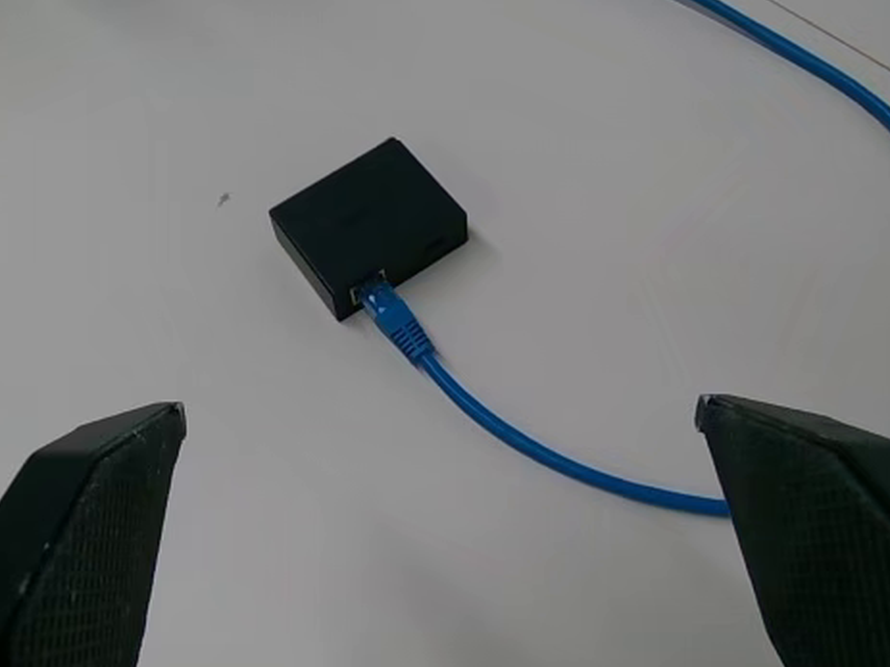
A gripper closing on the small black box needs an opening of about 2 in.
